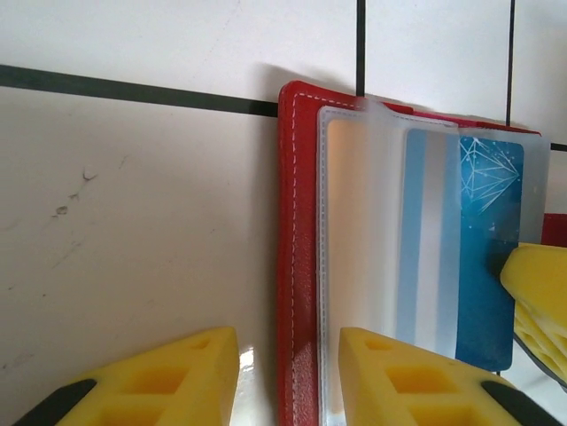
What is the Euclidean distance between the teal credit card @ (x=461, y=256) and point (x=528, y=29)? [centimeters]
13.2cm
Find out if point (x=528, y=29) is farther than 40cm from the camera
no
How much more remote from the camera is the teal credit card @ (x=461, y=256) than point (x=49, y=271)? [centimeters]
5.5cm
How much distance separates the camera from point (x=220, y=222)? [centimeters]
9.1cm
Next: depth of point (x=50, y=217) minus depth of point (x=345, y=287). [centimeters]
-3.4cm
